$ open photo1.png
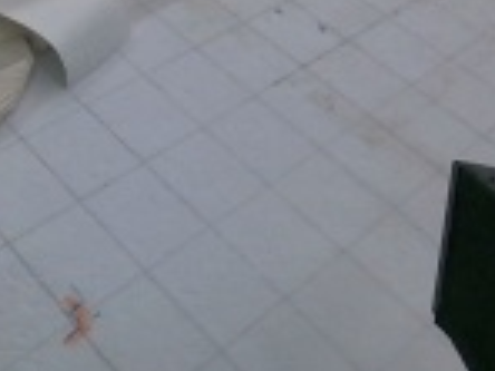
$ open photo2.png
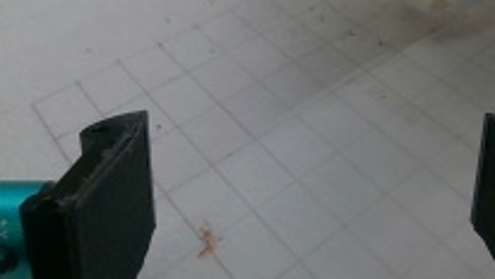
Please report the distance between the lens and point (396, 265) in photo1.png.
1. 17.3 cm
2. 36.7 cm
1
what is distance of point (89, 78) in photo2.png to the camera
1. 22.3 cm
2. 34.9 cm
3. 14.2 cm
1
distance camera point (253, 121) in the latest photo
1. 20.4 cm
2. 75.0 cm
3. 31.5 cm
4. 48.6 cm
1
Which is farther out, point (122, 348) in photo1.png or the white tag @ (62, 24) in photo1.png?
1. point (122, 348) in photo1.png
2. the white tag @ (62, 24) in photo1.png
2
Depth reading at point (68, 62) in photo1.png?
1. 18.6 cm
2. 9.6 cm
1
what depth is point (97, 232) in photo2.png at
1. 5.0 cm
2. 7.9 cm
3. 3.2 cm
2
